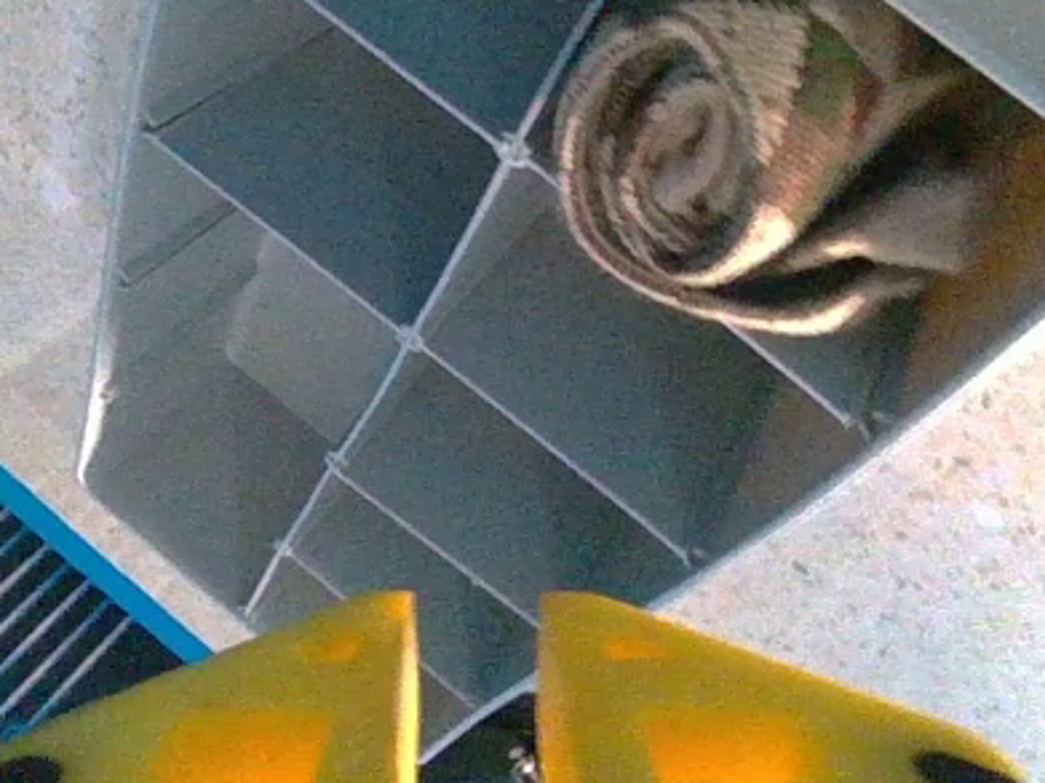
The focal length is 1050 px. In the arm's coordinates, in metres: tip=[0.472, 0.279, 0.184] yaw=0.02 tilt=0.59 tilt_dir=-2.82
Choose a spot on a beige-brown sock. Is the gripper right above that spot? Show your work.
Beige-brown sock: at (755, 156)
Spot straight below the gripper: (782, 215)
Gap right in the picture: about -0.005 m
Gap up in the picture: about 0.009 m
Picture right, in the arm's axes = (cos(yaw), sin(yaw)) = (cos(0.02), sin(0.02)) = (1.000, 0.020)
Picture up, in the arm's axes = (-sin(yaw), cos(yaw)) = (-0.020, 1.000)
Move = gap right * picture right + gap up * picture up = -0.005 * (1.000, 0.020) + 0.009 * (-0.020, 1.000) = (-0.005, 0.009) m
New position = tip + move = (0.472, 0.279) + (-0.005, 0.009) = (0.467, 0.288) m
Distance to move = sqrt((-0.005)^2 + 0.009^2) = 0.010 m
Lined up (within 0.02 m)? 0.010 < 0.02, so yes
